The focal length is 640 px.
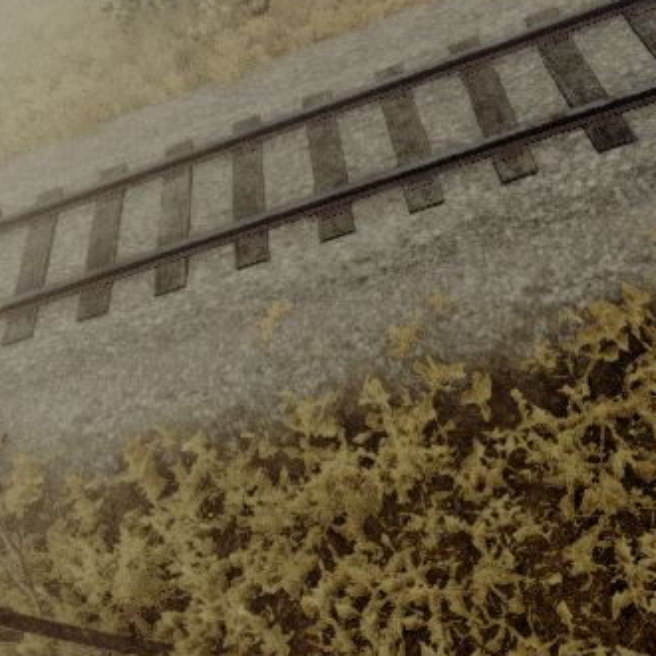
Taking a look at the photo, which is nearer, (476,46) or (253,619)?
(253,619)

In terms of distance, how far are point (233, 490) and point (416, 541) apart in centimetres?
178

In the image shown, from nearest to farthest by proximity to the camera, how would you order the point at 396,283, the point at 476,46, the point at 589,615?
the point at 589,615 → the point at 396,283 → the point at 476,46

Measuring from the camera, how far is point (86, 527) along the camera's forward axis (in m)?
6.99

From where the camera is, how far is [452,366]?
6.18m

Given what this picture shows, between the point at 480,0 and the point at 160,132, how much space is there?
200 inches

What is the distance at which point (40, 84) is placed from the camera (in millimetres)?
11265

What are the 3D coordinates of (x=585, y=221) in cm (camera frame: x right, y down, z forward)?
(259, -108, 615)

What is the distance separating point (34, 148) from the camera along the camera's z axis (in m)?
10.8

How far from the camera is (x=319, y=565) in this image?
19.9ft

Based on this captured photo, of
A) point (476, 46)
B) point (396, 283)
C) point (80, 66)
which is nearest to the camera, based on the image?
point (396, 283)

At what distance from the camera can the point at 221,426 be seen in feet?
22.4

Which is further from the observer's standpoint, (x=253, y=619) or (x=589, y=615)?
(x=253, y=619)

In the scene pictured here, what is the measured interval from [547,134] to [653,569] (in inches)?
165

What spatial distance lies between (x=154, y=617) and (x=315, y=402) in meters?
2.46

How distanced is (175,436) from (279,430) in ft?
3.68

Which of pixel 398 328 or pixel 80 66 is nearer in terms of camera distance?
pixel 398 328

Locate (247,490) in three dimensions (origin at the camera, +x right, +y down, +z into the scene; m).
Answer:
(-0.75, 1.50, 6.49)

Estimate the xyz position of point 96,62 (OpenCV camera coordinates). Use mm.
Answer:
(-4240, -4896, 11329)

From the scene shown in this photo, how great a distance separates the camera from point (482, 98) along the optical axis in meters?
7.13

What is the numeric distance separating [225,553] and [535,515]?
297cm

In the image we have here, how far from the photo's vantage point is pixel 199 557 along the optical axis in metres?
6.45

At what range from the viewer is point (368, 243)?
6836mm
